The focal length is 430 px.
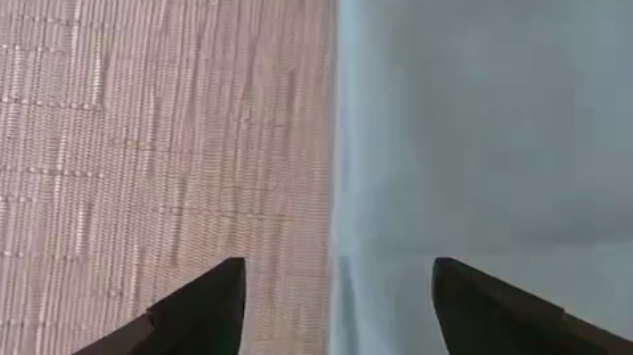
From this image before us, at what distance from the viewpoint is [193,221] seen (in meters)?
0.15

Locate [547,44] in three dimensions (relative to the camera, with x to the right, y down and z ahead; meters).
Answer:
(0.089, -0.051, 0.171)

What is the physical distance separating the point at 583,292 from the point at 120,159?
0.18 metres

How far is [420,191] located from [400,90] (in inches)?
1.51

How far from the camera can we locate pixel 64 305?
0.14 m

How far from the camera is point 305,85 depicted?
159 millimetres

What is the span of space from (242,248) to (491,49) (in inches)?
4.73

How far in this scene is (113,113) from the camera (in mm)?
150

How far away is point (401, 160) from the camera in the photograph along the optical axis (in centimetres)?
16.2

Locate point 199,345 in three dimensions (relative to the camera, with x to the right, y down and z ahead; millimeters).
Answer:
(-20, 28, 70)

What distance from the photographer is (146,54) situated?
0.15m

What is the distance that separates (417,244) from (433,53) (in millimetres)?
72

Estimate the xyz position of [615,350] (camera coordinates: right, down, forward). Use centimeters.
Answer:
(4.3, 2.5, 6.2)

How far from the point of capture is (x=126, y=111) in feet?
0.49

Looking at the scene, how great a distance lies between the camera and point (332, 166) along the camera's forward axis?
0.520 ft

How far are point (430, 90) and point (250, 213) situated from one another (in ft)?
0.27

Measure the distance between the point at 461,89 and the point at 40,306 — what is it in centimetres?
17.2

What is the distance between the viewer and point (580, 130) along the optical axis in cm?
17.1
